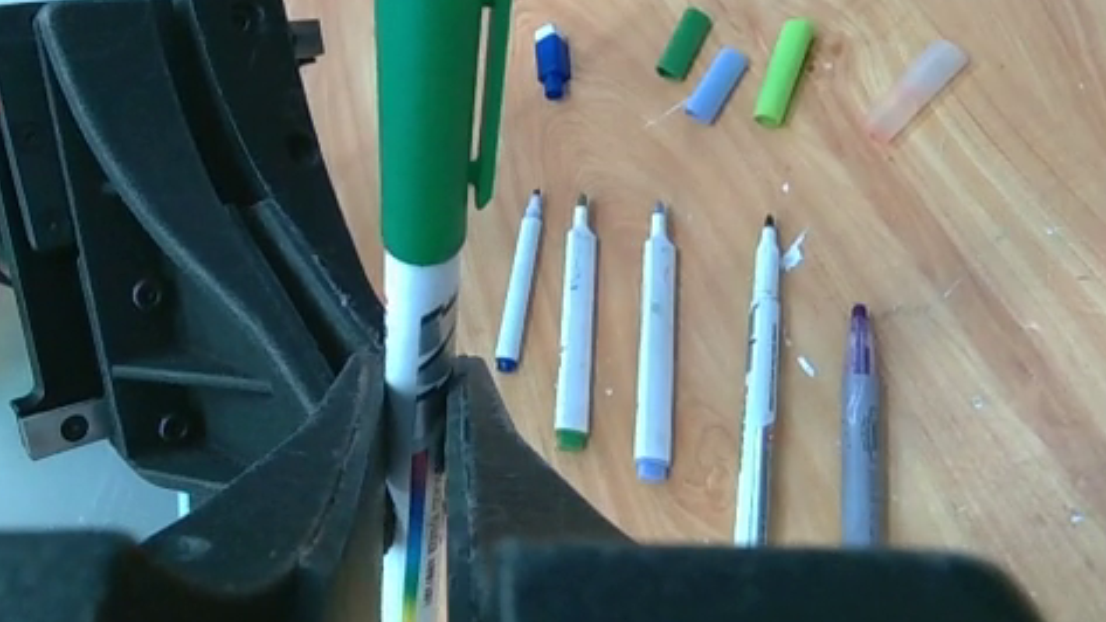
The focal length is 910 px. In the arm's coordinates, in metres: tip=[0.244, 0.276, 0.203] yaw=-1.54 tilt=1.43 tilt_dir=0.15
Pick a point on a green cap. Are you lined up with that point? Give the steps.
Green cap: at (433, 78)
Where the gripper would land if it went straight down: (833, 565)
Offset right in the picture ≈ 0.042 m, ignoring height (the point only appears left of the landing spot because of the viewpoint)
Offset up in the picture ≈ 0.010 m
Picture right, in the arm's axes = (cos(yaw), sin(yaw)) = (cos(-1.54), sin(-1.54)) = (0.031, -1.000)
Picture up, in the arm's axes = (-sin(yaw), cos(yaw)) = (1.000, 0.031)
Move = offset right * picture right + offset up * picture up = 0.042 * (0.031, -1.000) + 0.010 * (1.000, 0.031) = (0.011, -0.042) m
Goal = tip + move = (0.244, 0.276) + (0.011, -0.042) = (0.255, 0.234) m
Length of the move = sqrt(0.011^2 + (-0.042)^2) = 0.043 m
Lined up (within 0.02 m)? 0.043 >= 0.02, so no
